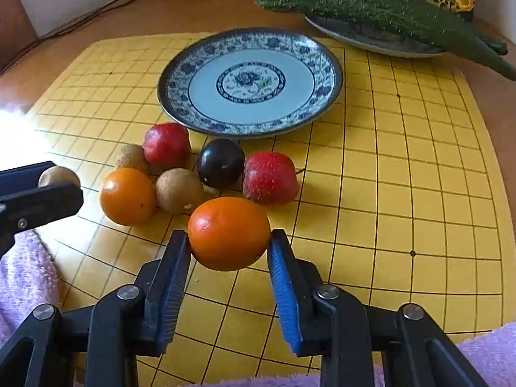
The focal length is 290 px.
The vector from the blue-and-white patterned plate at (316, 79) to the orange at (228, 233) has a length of 16.5 cm.
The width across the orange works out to 3.3 cm.
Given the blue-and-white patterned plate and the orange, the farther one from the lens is the blue-and-white patterned plate.
